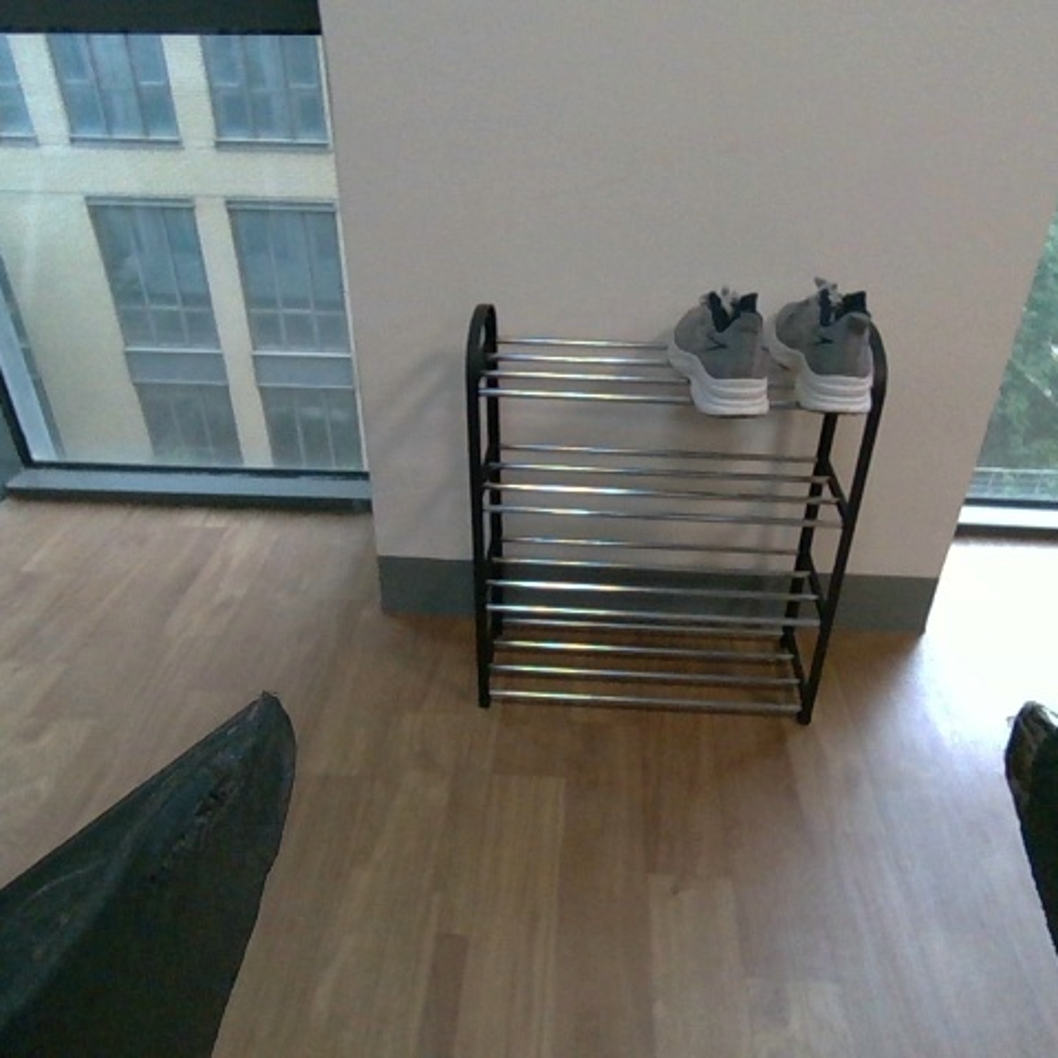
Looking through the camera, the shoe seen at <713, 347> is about 99.7 centimetres away.
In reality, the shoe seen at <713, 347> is 11.5 centimetres wide.
